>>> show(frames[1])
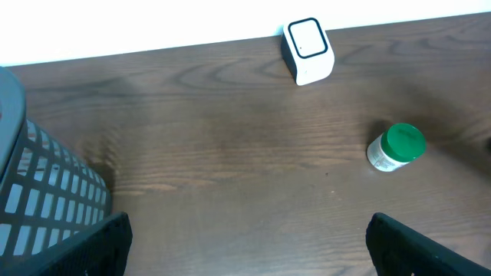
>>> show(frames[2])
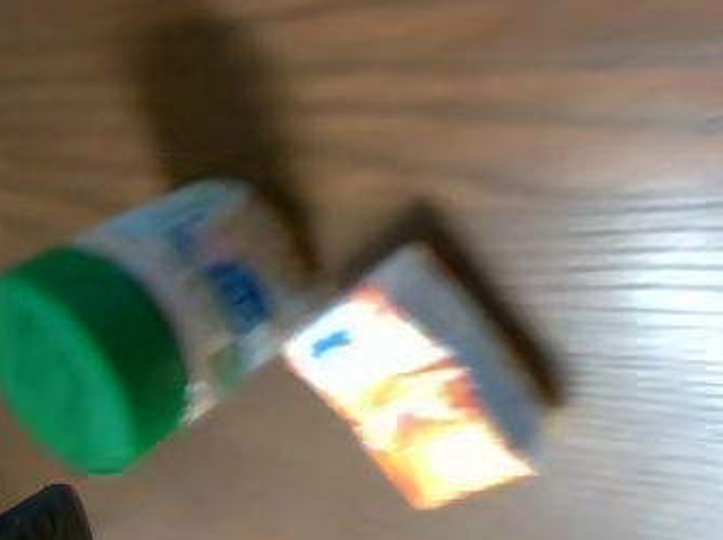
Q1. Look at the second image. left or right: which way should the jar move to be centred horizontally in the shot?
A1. right

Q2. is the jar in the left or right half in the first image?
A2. right

